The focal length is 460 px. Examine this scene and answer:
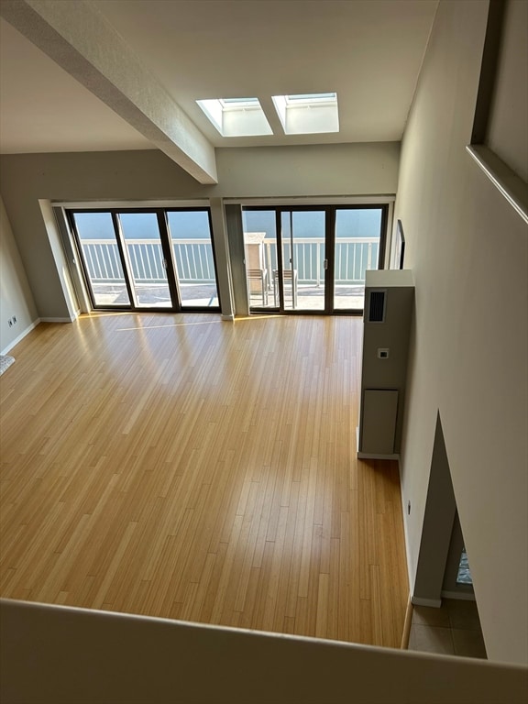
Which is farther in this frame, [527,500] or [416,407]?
[416,407]

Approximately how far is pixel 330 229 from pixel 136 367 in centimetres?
371

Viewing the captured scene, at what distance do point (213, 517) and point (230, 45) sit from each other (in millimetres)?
3992

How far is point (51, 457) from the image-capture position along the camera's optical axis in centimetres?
512

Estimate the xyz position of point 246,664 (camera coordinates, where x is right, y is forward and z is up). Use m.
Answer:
(-0.02, 0.43, -0.29)

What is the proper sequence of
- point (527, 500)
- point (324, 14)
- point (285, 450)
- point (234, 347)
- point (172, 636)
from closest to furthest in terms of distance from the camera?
point (172, 636), point (527, 500), point (324, 14), point (285, 450), point (234, 347)

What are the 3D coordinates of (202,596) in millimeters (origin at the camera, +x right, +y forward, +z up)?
(-492, 3658, -1942)

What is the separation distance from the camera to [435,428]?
8.78 ft

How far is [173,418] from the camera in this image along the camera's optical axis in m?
5.63

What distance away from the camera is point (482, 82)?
1.92 meters

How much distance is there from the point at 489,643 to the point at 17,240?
8352 millimetres

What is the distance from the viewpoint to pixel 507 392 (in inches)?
58.4

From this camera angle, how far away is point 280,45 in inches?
140

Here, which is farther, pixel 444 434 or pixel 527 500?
pixel 444 434

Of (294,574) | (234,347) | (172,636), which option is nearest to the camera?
(172,636)

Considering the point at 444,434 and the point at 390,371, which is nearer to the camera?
the point at 444,434

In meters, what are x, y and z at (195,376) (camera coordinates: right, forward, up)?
(-0.96, 6.45, -0.34)

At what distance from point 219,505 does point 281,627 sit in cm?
128

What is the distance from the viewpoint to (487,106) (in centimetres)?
195

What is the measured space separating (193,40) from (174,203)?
4.09 metres

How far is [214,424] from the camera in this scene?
5.49 m

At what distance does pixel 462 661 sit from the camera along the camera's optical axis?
42 centimetres

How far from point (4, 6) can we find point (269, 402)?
14.5 feet
